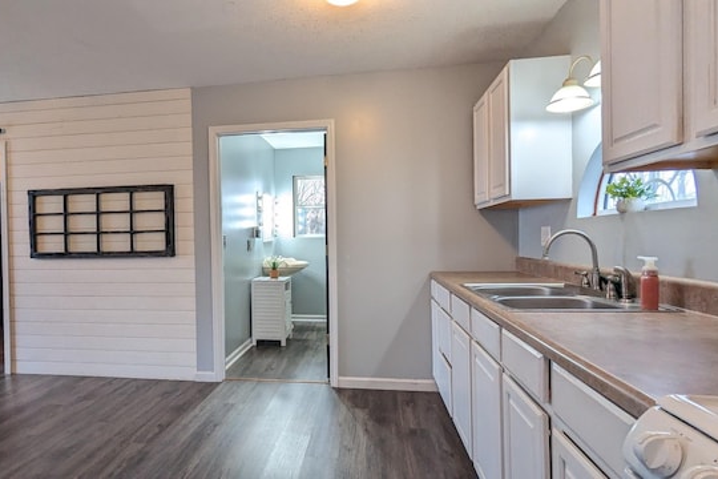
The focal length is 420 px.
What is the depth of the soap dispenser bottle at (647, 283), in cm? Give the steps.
Edges: (648, 256), (649, 310)
Real span ~ 19.8 cm
Span in pixels = sqrt((649 - 648)**2 + (310 - 256)**2) = 54 px
Depth = focal length * real span / span in pixels = 420 * 19.8 / 54 = 154.0 cm
